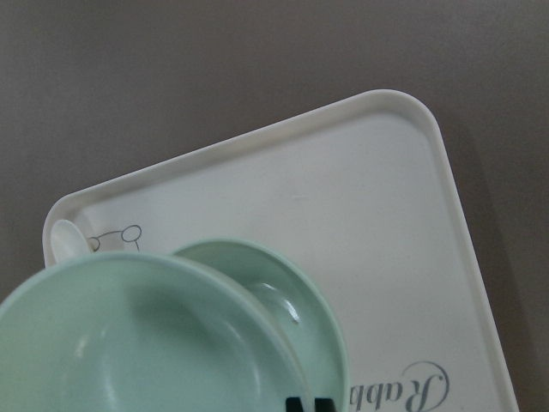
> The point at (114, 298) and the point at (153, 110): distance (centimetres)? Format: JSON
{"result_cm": 16.1}
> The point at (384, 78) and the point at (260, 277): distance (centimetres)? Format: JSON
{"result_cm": 14.6}
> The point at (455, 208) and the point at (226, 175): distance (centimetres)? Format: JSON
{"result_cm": 14.6}
